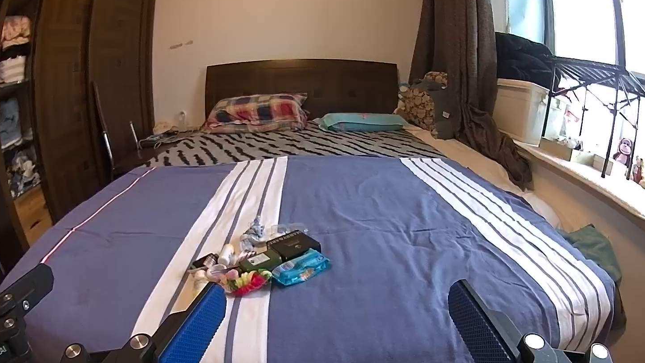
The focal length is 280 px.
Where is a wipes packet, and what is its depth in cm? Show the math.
Position in the image: (301, 268)
Opposite edges: (275, 282), (324, 256)
Size in the image = √((324 − 275)² + (282 − 256)²) = 55 px
True size ≈ 8.6 cm
Distance from the camera = focal length × true size / size in the image = 280 × 8.6 / 55 = 43.8 cm
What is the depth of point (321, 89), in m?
1.894
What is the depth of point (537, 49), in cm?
103.9
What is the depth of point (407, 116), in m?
1.887
